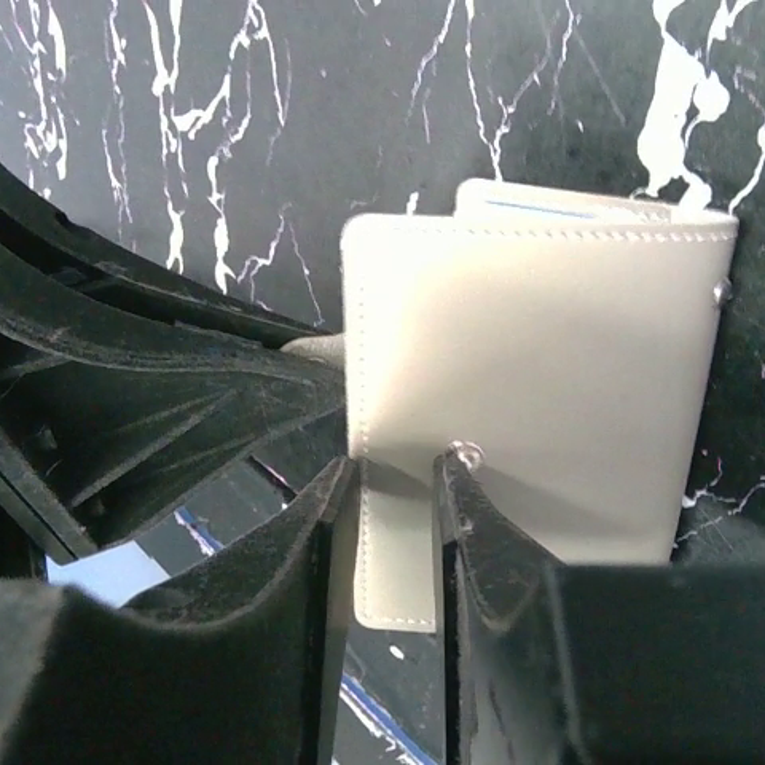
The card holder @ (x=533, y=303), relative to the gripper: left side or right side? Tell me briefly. Right.
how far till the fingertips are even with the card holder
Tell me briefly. 20 millimeters or so.
